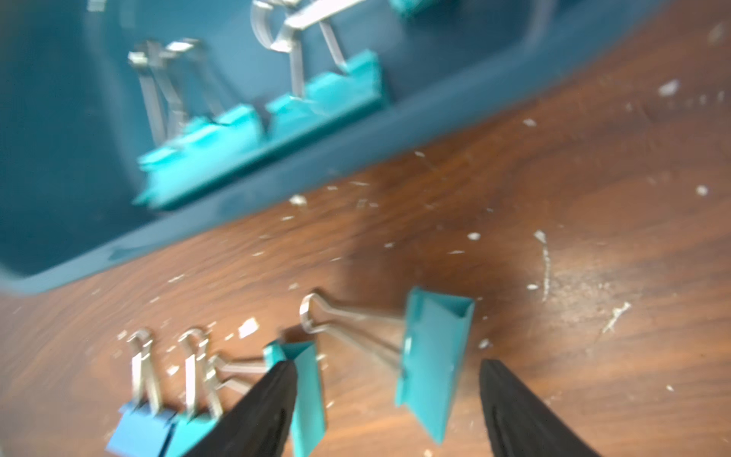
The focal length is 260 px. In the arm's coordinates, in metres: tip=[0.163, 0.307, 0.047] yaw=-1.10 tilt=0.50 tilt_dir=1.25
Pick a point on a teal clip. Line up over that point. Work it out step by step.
Teal clip: at (435, 364)
Going straight down, the gripper lands at: (402, 341)
Offset right in the image ≈ 0.016 m
Offset up in the image ≈ -0.001 m
Image right, in the arm's axes = (cos(yaw), sin(yaw)) = (cos(-1.10), sin(-1.10)) = (0.454, -0.891)
Image up, in the arm's axes = (-sin(yaw), cos(yaw)) = (0.891, 0.454)
Move = offset right × image right + offset up × image up = 0.016 × (0.454, -0.891) + (-0.001) × (0.891, 0.454) = (0.006, -0.015) m
New position = tip + move = (0.163, 0.307) + (0.006, -0.015) = (0.169, 0.292) m
Length of the move = √(0.006² + (-0.015)²) = 0.016 m
Lined up already (within 0.02 m)? 0.016 < 0.02, so yes
